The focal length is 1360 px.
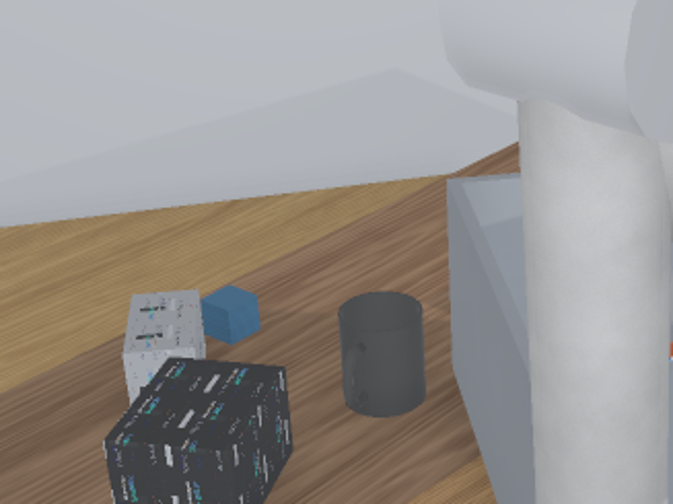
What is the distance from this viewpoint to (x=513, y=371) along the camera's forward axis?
3.560 feet

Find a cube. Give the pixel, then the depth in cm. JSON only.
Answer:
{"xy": [229, 313], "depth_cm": 151.8}

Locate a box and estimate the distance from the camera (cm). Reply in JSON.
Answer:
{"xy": [200, 449], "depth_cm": 118.5}

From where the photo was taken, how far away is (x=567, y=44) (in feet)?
1.606

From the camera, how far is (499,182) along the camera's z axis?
135.2 cm

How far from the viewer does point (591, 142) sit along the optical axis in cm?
52.0

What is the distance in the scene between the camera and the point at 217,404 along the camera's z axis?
1.247 meters

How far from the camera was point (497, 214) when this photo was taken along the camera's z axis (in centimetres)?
136.8

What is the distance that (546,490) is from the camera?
0.622 meters

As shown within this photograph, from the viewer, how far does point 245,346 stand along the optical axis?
1.530 meters

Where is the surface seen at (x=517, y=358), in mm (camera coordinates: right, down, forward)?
(141, 84, 1061)
